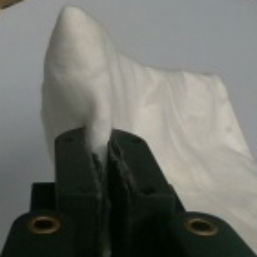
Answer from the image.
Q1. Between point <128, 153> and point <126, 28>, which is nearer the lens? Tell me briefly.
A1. Point <128, 153> is closest.

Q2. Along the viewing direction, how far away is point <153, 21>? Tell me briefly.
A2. Depth: 16.0 inches.

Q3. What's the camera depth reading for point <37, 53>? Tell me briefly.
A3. Looks like 12.7 inches.

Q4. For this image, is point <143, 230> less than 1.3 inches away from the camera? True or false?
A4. false

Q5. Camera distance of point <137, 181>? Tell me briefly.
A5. 3.2 inches from the camera.

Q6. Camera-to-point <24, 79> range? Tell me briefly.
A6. Close to 11.9 inches.

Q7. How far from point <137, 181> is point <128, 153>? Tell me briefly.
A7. Looks like 0.5 inches.

